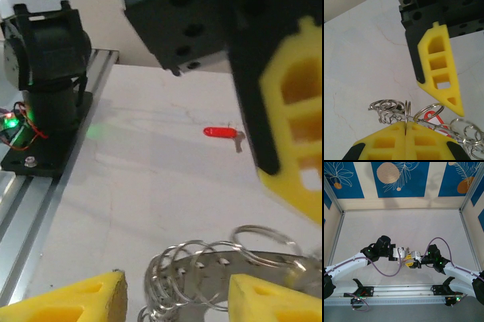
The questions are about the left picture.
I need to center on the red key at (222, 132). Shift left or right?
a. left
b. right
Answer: b.
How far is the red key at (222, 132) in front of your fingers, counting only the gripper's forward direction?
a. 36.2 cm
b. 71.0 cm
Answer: a.
